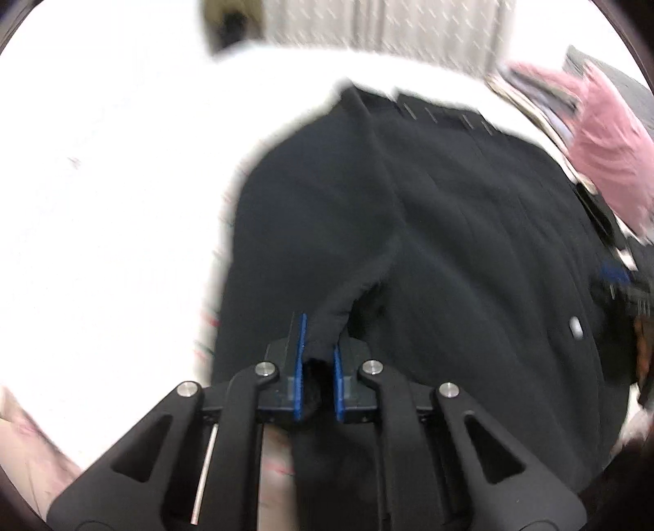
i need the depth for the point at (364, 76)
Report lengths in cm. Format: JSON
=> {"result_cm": 61.3}
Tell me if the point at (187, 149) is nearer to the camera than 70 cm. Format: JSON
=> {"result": true}
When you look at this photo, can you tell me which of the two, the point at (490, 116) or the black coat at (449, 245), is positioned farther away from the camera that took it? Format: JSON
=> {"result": "point at (490, 116)"}
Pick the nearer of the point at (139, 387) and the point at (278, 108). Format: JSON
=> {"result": "point at (139, 387)"}
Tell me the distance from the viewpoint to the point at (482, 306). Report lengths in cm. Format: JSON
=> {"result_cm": 18.5}
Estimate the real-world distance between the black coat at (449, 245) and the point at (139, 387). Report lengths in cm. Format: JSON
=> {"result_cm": 31.4}
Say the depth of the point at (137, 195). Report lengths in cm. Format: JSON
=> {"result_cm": 28.2}
